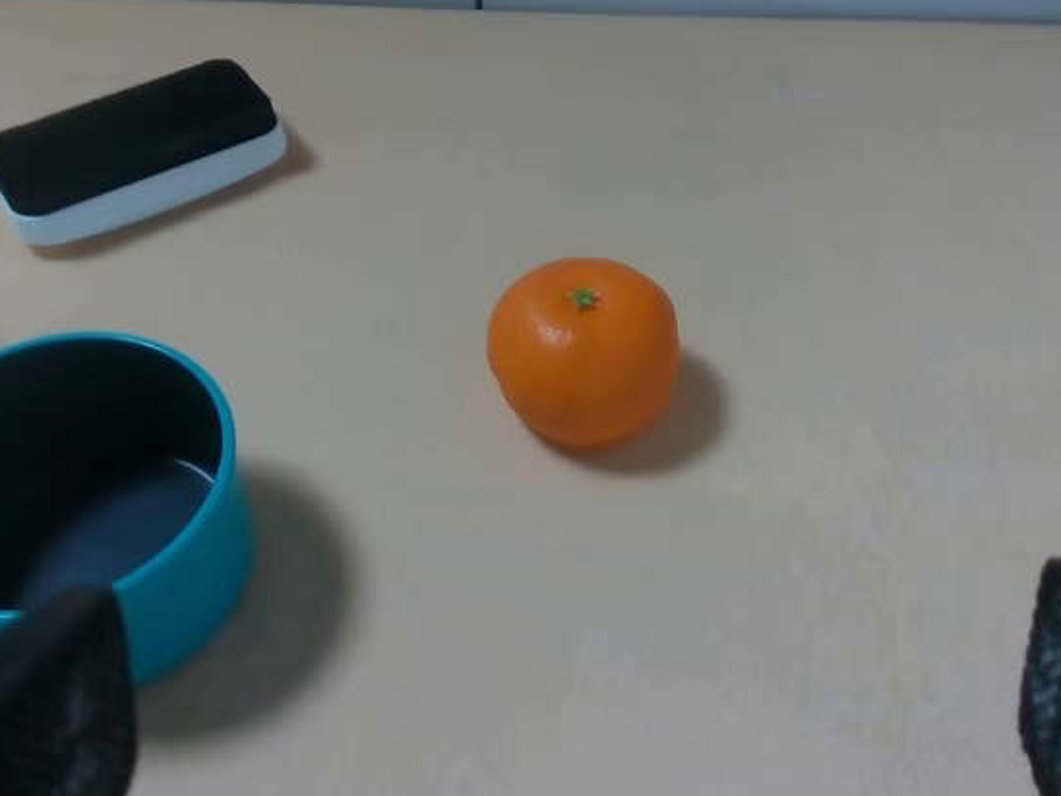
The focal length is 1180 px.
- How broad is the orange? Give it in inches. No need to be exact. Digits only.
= 3
